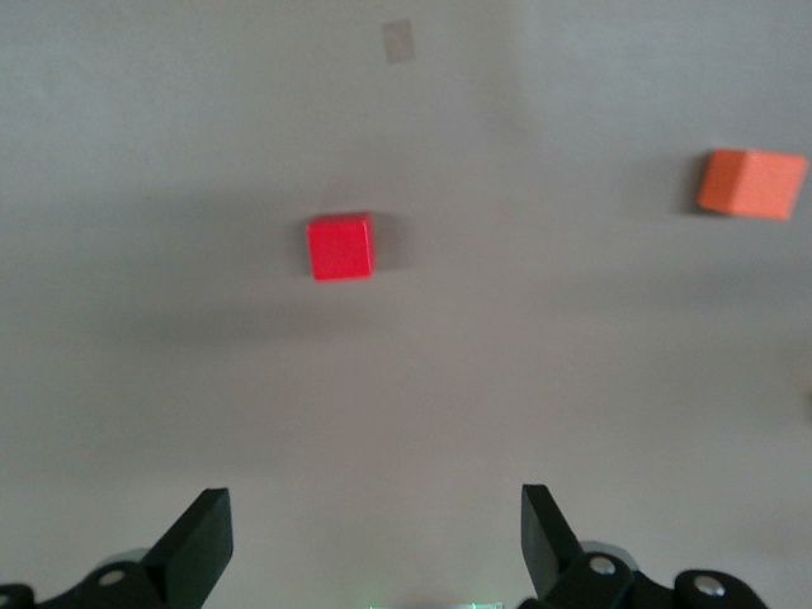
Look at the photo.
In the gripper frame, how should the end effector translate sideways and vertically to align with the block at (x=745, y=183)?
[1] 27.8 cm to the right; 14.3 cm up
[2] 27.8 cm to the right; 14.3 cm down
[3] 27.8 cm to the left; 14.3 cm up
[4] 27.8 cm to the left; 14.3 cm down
[1]
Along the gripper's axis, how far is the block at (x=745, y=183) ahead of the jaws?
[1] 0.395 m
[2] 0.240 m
[2]
